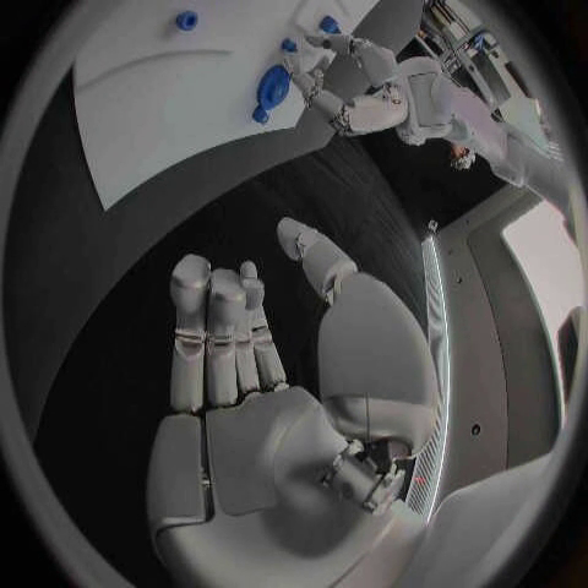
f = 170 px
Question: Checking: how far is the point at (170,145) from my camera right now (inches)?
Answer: ~5.1 in

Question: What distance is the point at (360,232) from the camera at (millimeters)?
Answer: ~1267 mm

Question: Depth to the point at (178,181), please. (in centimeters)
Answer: ~18.8 cm

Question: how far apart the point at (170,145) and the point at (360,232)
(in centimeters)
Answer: ~138.0 cm

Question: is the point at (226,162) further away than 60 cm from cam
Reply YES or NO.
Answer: NO

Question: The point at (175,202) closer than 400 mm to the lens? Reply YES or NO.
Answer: YES

